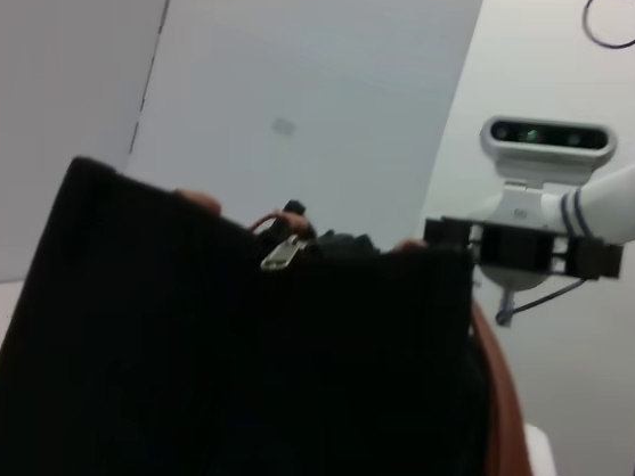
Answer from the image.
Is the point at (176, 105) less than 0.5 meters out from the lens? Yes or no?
no
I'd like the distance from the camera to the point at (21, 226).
0.77 meters
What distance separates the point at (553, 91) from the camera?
1.96 meters
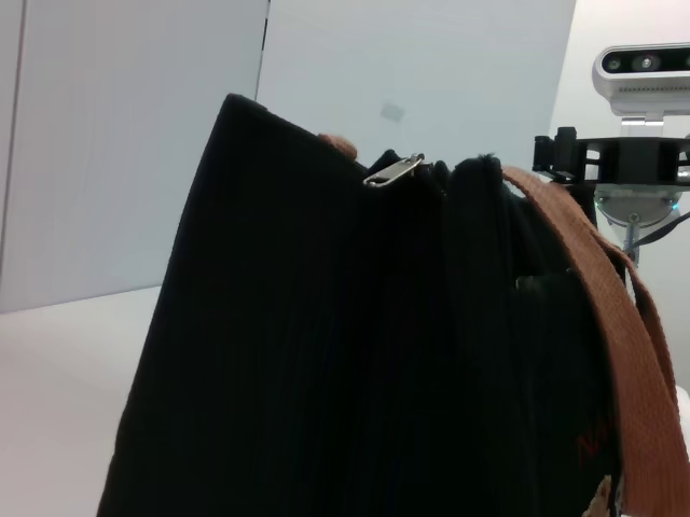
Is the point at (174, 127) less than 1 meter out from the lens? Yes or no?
yes
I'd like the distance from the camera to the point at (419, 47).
0.87 meters
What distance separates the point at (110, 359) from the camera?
0.54 meters
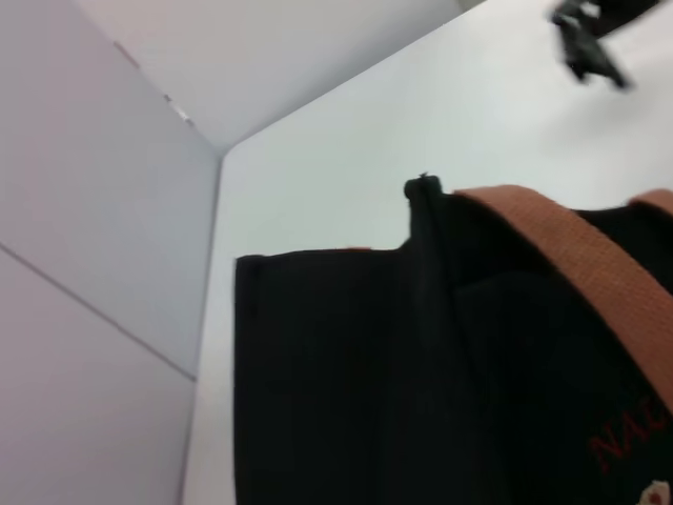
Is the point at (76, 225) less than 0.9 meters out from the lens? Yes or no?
yes
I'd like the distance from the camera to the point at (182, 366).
0.68 meters
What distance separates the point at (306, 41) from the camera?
0.88 meters
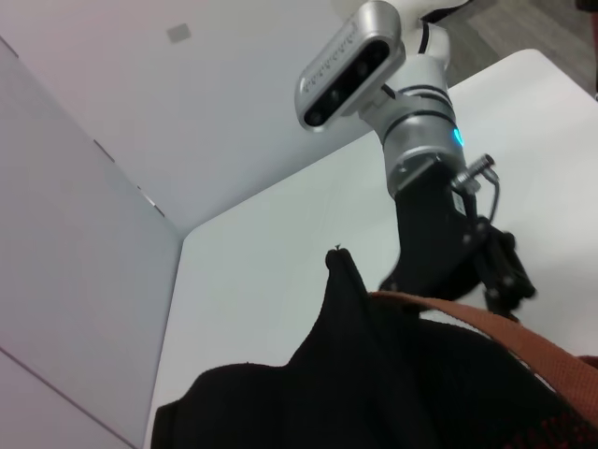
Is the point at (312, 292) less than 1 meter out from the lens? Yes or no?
yes
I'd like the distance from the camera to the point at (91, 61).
0.80 meters
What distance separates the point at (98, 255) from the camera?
0.73 meters
